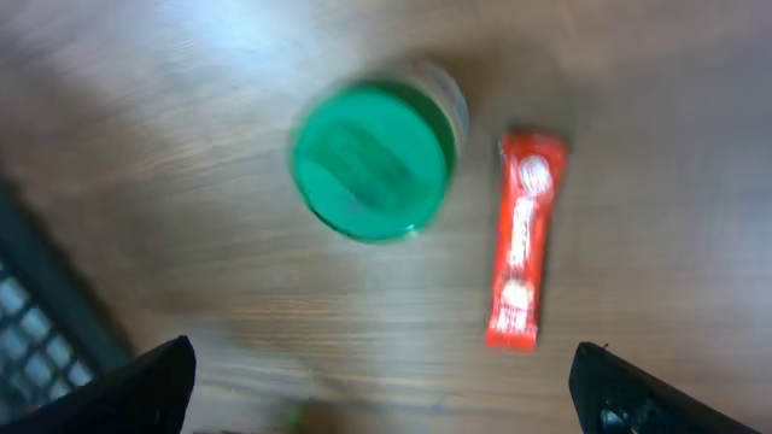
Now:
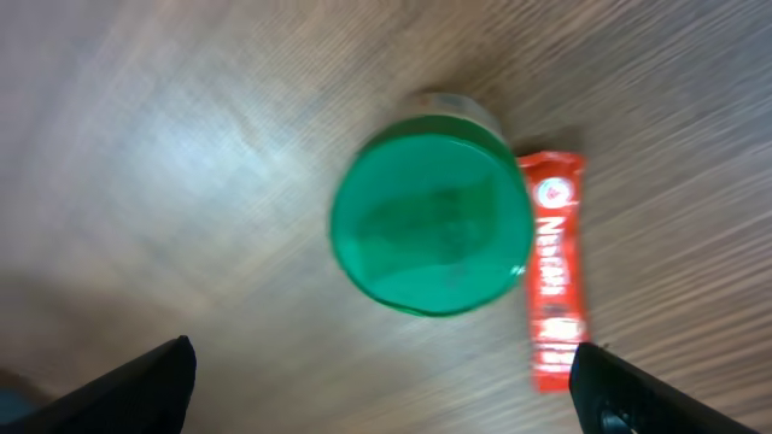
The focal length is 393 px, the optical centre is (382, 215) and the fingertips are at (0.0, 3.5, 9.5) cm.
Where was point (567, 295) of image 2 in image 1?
[526, 266]
